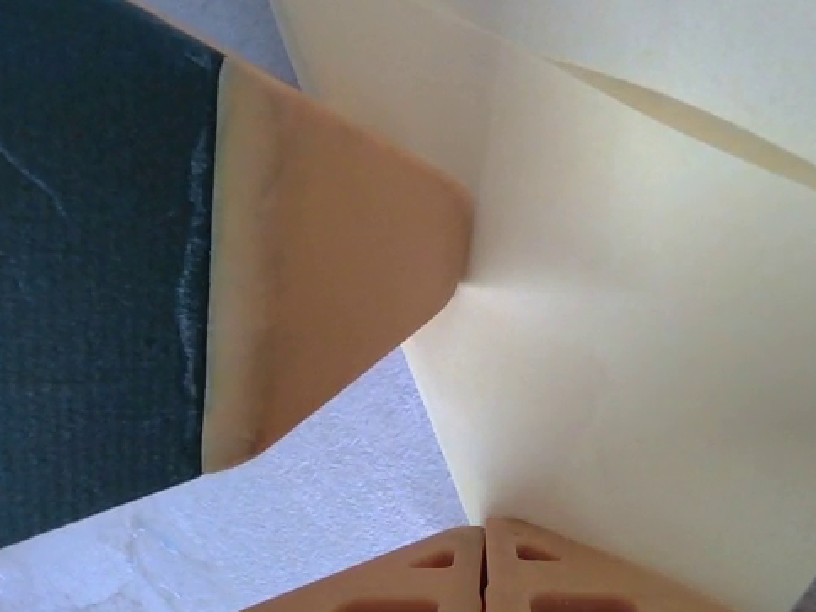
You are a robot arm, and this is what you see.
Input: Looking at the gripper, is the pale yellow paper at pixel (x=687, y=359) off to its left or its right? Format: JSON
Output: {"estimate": "right"}
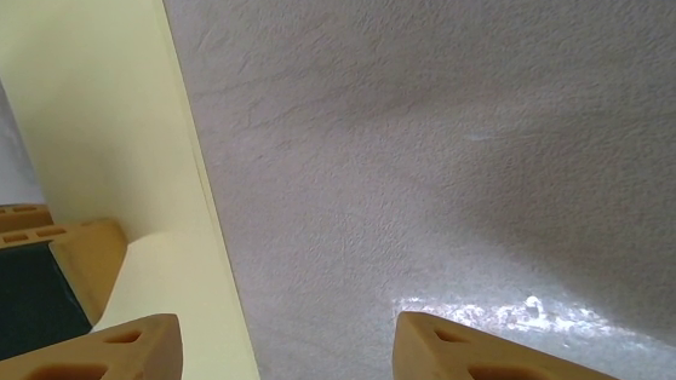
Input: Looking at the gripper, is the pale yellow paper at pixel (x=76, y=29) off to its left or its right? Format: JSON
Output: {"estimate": "left"}
